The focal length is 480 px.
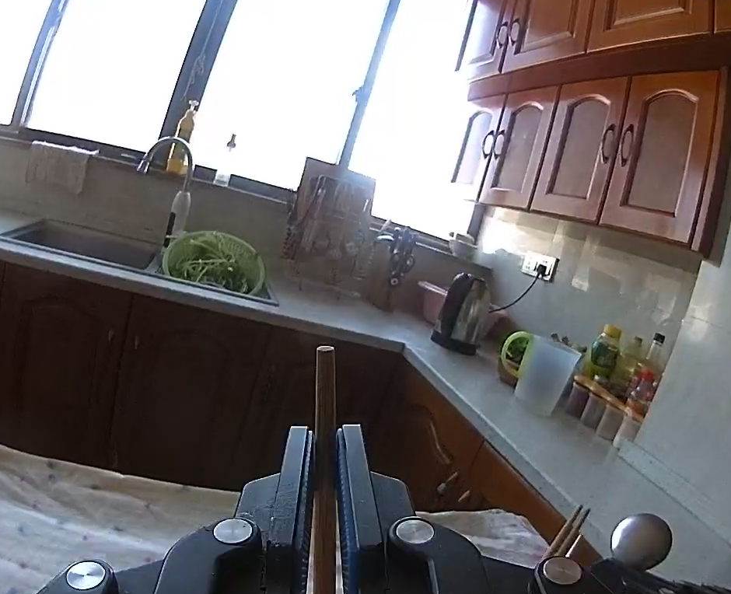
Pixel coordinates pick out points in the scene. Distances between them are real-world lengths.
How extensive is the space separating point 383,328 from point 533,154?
2.339 feet

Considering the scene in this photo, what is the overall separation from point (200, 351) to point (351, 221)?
0.684 metres

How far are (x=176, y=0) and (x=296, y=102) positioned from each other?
0.670 m

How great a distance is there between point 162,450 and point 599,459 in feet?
3.576

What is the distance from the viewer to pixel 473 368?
125.5 cm

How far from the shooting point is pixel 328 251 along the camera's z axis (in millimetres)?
1576

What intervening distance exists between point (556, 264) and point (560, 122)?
52.3 cm

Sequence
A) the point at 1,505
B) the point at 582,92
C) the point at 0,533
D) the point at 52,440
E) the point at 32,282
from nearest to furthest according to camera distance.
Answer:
the point at 0,533
the point at 1,505
the point at 32,282
the point at 52,440
the point at 582,92

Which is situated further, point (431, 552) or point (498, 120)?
point (498, 120)

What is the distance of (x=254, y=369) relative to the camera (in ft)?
3.959

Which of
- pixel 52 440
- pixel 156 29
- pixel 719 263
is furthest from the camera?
pixel 156 29

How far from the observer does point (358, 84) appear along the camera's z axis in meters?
1.851

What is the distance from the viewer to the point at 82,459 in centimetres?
111.3

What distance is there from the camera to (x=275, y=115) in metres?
1.772

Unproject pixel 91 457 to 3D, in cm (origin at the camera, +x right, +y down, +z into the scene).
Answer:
(-75.3, 44.4, 112.1)

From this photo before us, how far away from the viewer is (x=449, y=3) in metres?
1.875

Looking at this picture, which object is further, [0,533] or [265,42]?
[265,42]

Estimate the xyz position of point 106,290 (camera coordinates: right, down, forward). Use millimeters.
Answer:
(-621, -21, 1038)

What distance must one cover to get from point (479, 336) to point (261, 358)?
2.139 feet

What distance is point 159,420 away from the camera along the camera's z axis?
45.77 inches

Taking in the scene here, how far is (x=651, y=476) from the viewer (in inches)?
32.13

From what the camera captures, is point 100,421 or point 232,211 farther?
point 232,211

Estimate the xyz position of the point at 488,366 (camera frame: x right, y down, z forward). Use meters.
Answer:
(0.355, 0.196, 1.336)
